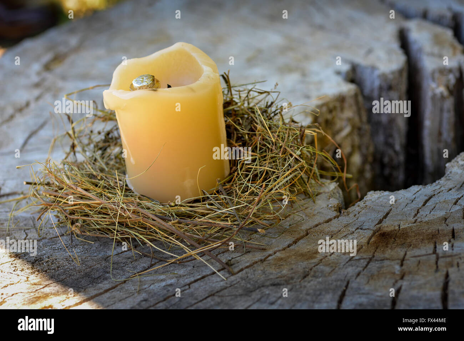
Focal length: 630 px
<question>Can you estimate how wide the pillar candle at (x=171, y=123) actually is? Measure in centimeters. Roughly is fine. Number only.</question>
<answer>6</answer>
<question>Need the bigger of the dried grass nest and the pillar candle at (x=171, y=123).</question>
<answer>dried grass nest</answer>
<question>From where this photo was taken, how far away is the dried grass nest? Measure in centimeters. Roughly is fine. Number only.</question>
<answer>39</answer>
